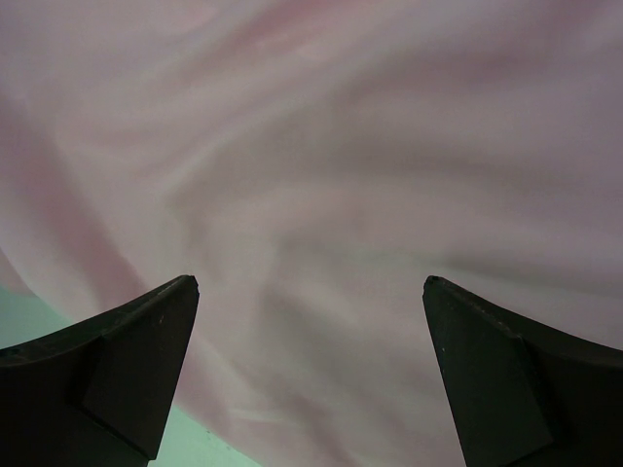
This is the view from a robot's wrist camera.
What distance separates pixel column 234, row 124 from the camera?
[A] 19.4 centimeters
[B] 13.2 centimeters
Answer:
A
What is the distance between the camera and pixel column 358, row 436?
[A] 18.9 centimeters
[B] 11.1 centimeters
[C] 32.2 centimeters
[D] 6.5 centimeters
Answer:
A
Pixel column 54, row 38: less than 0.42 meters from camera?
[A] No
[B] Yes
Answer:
B
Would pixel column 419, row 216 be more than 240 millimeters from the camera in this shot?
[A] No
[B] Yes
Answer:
A
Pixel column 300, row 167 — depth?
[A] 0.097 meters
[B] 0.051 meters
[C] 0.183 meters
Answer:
C
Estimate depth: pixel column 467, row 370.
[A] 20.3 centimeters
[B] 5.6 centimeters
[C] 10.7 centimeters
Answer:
C
